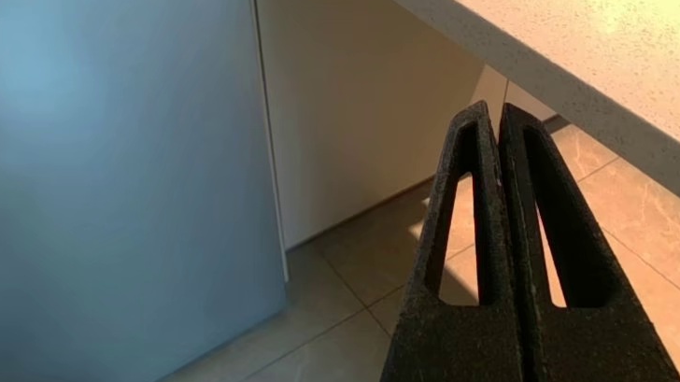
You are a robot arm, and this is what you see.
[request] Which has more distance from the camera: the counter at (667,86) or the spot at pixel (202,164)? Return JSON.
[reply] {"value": "spot at pixel (202,164)"}
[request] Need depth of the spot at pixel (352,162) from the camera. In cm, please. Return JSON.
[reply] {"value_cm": 119.9}
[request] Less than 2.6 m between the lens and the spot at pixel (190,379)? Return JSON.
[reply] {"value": true}
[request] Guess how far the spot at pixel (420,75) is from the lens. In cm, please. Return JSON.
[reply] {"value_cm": 115.7}
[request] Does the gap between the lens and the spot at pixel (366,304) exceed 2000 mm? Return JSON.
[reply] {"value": false}
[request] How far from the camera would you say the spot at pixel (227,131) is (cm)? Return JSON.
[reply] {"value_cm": 89.4}
